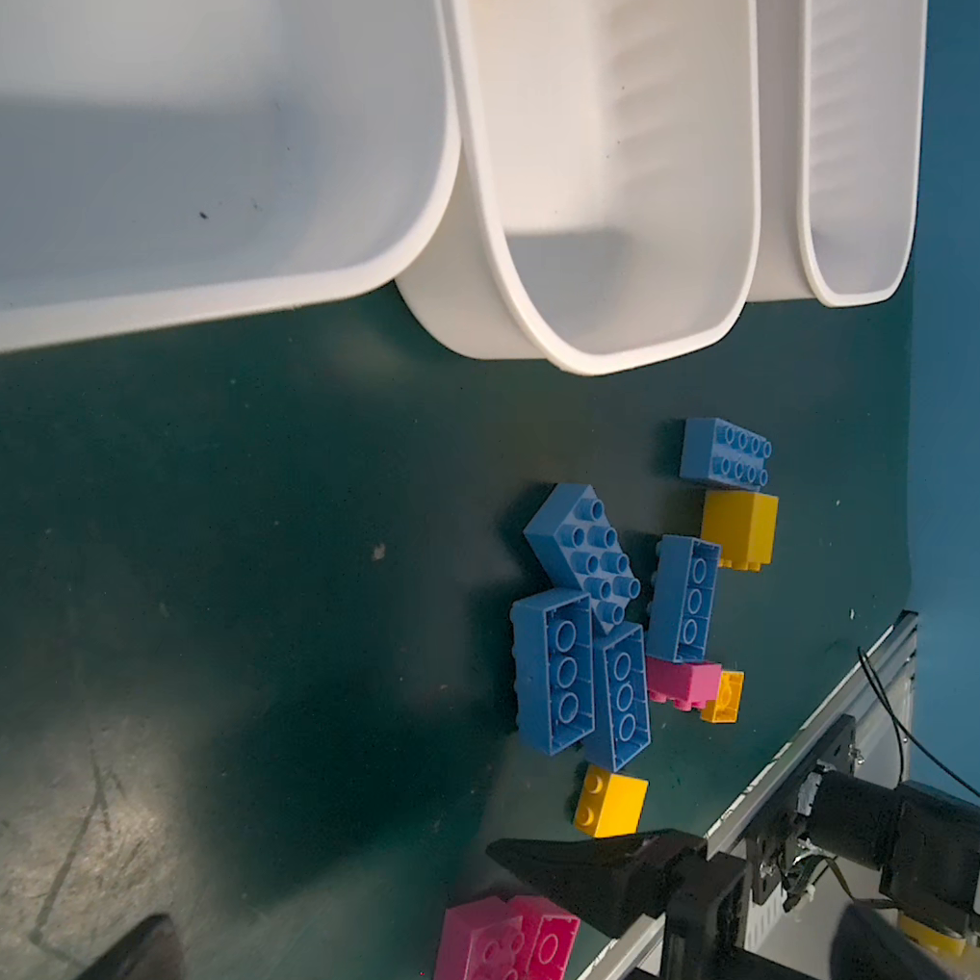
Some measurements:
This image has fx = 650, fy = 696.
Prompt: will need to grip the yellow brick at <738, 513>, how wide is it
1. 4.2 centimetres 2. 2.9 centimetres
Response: 1.

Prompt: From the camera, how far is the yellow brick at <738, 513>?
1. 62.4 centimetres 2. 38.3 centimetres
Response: 2.

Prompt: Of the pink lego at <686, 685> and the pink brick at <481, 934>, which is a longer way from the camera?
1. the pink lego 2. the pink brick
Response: 1.

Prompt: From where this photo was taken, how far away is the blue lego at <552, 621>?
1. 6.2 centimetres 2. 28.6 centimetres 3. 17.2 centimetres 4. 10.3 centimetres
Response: 2.

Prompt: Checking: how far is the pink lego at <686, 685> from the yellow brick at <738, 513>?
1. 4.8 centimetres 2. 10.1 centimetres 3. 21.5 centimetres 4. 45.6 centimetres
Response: 2.

